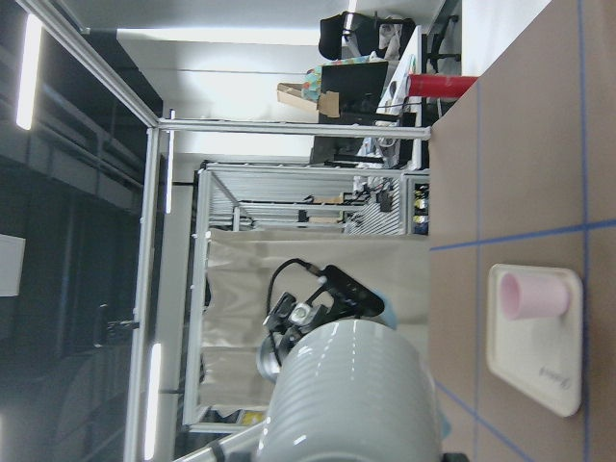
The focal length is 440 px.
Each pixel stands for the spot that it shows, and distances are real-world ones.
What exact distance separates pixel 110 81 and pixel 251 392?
4.752 ft

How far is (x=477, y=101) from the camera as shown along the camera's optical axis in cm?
109.4

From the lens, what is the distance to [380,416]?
13.7 centimetres

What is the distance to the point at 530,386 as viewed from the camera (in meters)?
0.795

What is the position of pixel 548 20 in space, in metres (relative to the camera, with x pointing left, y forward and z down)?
(-0.422, 0.782, -0.369)

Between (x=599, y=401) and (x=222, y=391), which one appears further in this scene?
(x=222, y=391)

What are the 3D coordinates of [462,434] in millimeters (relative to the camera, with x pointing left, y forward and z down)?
(-388, 1126, 519)

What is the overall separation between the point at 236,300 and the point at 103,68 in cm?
121.9

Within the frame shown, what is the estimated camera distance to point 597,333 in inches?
24.65

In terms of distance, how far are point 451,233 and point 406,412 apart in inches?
45.87

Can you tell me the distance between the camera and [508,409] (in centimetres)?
88.1

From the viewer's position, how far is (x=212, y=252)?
6.629 ft

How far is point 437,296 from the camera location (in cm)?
137.5

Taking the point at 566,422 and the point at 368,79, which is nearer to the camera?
the point at 566,422

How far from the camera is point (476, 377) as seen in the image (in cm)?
104.6

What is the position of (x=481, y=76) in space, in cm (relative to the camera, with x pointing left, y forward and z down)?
(-41.6, 107.2, -36.9)

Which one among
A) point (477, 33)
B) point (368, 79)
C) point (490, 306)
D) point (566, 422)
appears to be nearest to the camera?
point (566, 422)

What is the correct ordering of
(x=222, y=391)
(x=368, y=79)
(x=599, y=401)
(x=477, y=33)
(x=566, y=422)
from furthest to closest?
(x=368, y=79)
(x=222, y=391)
(x=477, y=33)
(x=566, y=422)
(x=599, y=401)

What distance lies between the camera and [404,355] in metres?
0.170

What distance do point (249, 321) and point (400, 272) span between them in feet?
2.357

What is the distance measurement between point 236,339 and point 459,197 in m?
1.225

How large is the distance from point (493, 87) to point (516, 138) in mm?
183

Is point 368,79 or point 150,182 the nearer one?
point 150,182
